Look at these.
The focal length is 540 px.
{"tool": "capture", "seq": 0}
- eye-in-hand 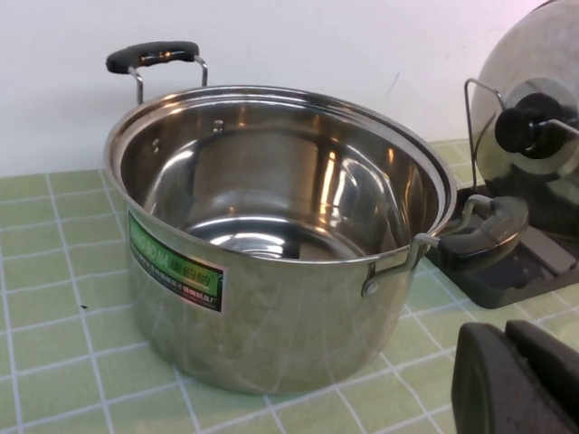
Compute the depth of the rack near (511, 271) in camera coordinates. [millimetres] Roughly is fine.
Its depth is about 525 mm.

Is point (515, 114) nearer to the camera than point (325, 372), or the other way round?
The closer one is point (325, 372).

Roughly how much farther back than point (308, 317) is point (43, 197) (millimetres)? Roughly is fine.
Close to 218 mm.

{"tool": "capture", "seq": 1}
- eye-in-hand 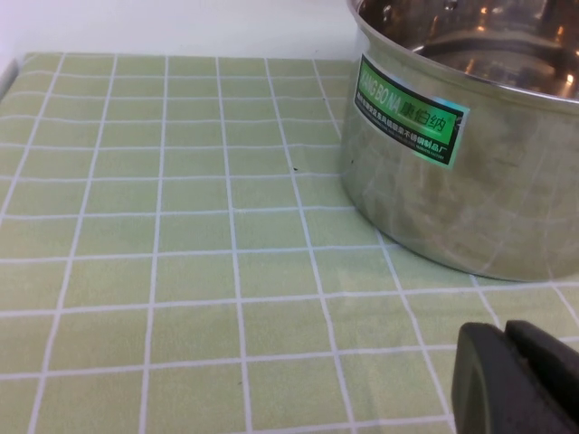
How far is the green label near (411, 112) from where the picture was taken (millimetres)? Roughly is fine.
Estimated at 311 mm.

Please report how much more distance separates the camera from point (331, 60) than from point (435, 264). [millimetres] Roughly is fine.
Around 248 mm deeper.

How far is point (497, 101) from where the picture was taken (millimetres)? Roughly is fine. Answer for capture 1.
Its depth is about 272 mm.

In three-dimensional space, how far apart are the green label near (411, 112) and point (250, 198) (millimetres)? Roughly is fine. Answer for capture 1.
About 145 mm apart.

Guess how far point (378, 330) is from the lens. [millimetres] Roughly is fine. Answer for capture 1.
Roughly 319 mm from the viewpoint.

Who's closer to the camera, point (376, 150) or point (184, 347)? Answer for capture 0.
That's point (184, 347).

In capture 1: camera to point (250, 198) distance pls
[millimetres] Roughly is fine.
408 mm from the camera.

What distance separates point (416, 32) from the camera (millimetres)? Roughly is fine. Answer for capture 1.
I'd say 457 mm.

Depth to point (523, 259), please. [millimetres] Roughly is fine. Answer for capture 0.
Maybe 542 mm.

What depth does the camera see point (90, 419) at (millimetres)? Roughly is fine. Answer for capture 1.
Its depth is about 264 mm.

